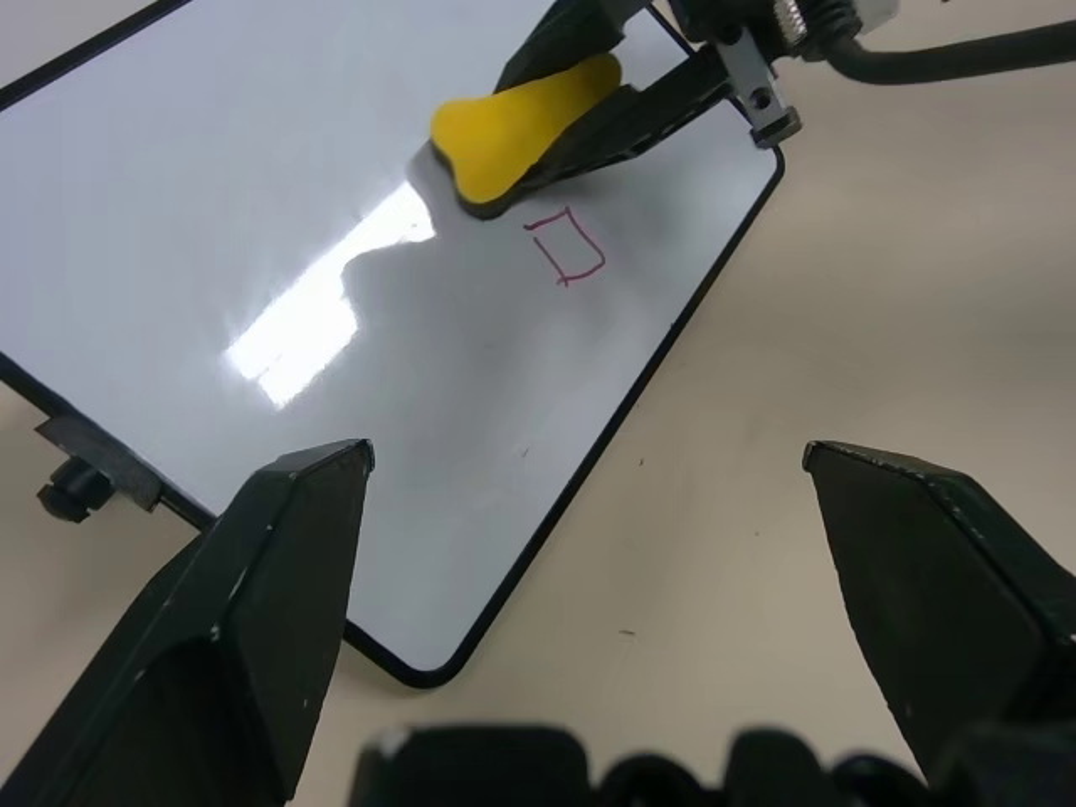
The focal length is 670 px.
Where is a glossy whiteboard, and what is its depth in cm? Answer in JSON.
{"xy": [253, 200], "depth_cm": 18.9}
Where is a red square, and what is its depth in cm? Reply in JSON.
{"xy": [567, 246], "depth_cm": 23.2}
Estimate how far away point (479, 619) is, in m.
0.19
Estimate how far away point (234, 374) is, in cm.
17.4
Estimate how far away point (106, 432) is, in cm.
15.6
